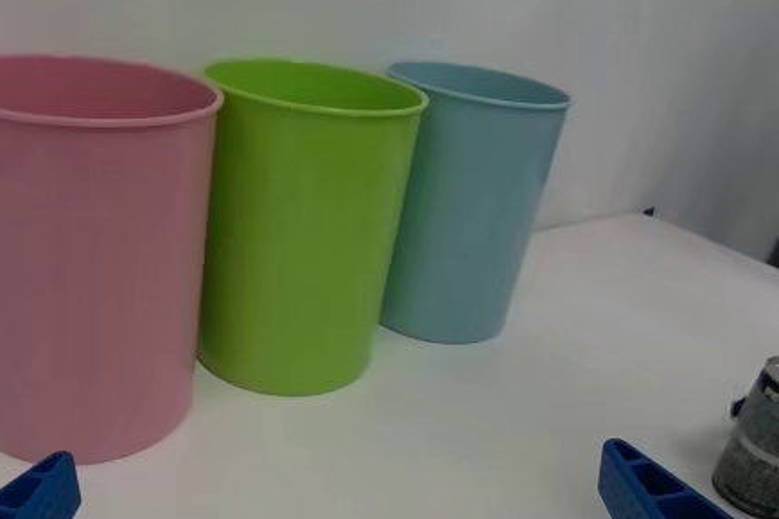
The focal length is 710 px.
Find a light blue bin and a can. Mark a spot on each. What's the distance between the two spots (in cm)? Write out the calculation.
Light blue bin: at (481, 166), depth ≈ 56.6 cm
Can: at (747, 469), depth ≈ 46.8 cm
Offset across the image ≈ 26.9 cm
Depth offset = 56.6 − 46.8 = 9.8 cm
Straight-line distance = √(offset across the image² + depth offset²) = √(26.9² + 9.8²) = 28.6 cm
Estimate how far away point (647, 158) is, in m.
1.024
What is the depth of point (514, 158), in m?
0.567
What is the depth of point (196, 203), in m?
0.423
